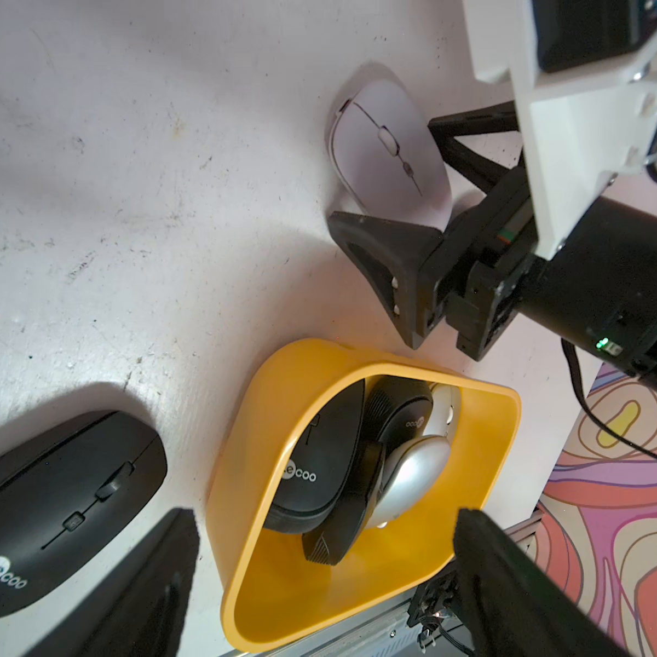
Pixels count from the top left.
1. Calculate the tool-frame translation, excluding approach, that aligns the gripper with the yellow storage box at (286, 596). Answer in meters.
Left by 0.022 m and down by 0.158 m.
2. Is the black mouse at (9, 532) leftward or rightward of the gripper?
Left.
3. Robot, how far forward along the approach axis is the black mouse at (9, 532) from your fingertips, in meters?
0.030 m.
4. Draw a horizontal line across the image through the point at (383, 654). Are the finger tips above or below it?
Above.
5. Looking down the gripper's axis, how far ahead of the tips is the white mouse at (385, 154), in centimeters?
16.2 cm.
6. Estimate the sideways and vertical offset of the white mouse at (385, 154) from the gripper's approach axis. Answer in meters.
Right by 0.035 m and up by 0.074 m.
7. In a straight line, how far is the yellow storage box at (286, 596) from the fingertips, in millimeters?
174 mm.
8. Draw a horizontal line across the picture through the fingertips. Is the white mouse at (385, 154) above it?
Yes.
